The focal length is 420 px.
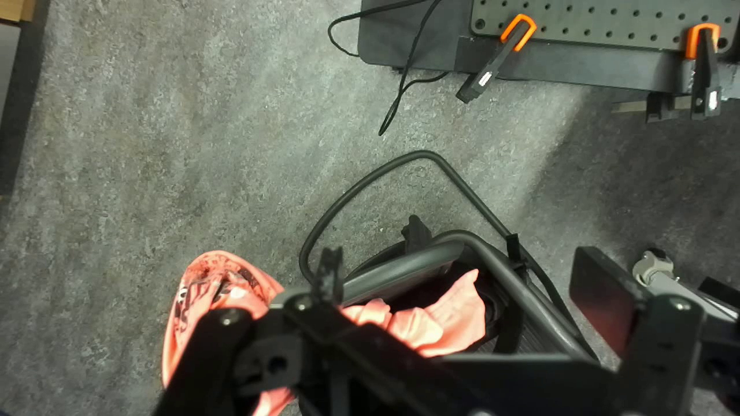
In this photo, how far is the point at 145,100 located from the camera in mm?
1430

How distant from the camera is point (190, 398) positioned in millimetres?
83

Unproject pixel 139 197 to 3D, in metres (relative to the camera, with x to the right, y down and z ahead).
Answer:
(-0.827, -0.040, 1.508)

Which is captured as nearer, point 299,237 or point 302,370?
point 302,370

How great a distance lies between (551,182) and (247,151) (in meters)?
0.992

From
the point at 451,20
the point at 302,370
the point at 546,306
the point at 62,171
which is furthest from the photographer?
the point at 62,171

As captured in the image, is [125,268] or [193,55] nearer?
[193,55]

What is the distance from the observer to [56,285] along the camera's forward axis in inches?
63.89

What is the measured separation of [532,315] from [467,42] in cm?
42.8

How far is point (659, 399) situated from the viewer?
0.074 m

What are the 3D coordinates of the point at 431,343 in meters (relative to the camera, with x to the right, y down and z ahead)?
(0.074, 0.168, 0.526)

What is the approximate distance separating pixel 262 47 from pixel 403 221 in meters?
0.718

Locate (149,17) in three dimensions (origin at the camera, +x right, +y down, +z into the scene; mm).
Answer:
(-716, -616, 1366)

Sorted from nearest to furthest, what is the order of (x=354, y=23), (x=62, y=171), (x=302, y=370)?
(x=302, y=370) → (x=354, y=23) → (x=62, y=171)

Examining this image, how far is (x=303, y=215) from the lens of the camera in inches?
56.88

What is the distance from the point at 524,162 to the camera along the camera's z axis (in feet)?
4.327

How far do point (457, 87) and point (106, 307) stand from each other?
1.512 meters

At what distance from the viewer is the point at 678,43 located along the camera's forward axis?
0.525m

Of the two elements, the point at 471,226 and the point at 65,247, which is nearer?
the point at 471,226

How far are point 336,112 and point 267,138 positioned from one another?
9.78 inches

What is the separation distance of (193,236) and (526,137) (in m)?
1.175

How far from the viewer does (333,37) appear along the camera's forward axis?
131.2 centimetres

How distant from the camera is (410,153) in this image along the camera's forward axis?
4.416 ft
